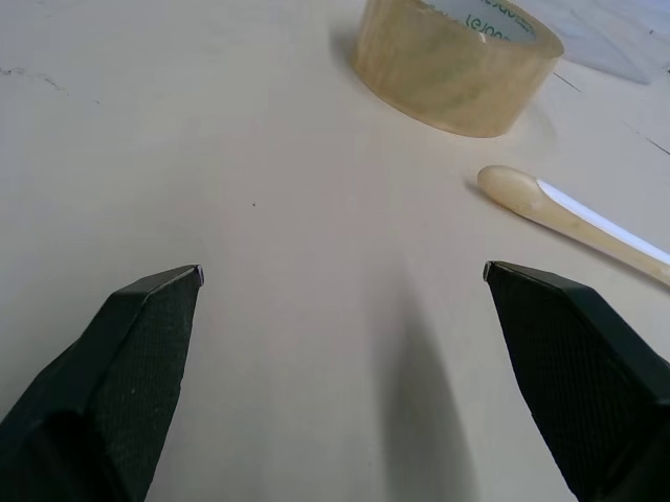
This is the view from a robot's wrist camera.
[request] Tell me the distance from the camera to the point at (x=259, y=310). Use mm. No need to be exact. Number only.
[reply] 119
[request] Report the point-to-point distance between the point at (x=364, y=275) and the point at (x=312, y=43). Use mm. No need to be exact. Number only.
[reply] 183
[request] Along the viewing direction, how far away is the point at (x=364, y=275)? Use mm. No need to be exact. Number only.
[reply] 138
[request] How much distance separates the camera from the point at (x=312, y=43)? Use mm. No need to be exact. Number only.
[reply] 256
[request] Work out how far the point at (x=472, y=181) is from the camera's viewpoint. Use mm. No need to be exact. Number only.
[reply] 197
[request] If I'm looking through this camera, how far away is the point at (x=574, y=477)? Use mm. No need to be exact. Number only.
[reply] 68
